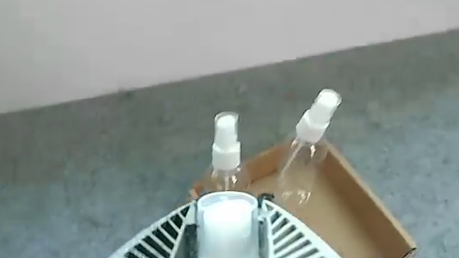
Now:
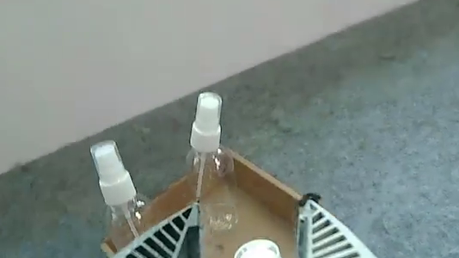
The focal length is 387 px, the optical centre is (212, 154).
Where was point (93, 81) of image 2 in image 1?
[205, 31]
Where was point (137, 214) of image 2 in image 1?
[234, 179]
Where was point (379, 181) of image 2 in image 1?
[452, 199]
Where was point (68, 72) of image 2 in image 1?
[186, 18]
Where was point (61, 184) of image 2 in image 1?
[156, 119]
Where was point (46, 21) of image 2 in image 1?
out of view
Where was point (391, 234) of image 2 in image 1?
[448, 252]
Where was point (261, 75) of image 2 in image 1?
[364, 58]
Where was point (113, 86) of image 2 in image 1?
[222, 39]
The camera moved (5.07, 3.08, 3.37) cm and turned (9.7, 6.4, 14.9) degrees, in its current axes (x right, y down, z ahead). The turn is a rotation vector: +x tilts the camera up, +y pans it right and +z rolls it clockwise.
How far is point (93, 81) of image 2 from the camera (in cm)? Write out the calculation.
Same point in image 1: (205, 31)
Lens distortion: small
Corrected for the turn = (205, 31) rotated by (-9.7, -6.4, -14.9) degrees = (141, 110)
Disparity in x = 141 - 93 = 48 px
Pixels from centre = 141 - 212 = -71 px
Depth = (focal length · move right - pixels from centre · move ahead) / disparity = (387 · 5.07 - (-71) · 3.37) / 48 = (1962.09 - (-239.27)) / 48 = 2201.36 / 48 = 45.9 cm
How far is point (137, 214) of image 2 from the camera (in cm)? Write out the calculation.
Same point in image 1: (234, 179)
Lens distortion: small
Corrected for the turn = (234, 179) rotated by (-9.7, -6.4, -14.9) degrees = (206, 244)
Disparity in x = 206 - 137 = 69 px
Pixels from centre = 206 - 212 = -6 px
Depth = (focal length · move right - pixels from centre · move ahead) / disparity = (387 · 5.07 - (-6) · 3.37) / 69 = (1962.09 - (-20.22)) / 69 = 1982.31 / 69 = 28.7 cm
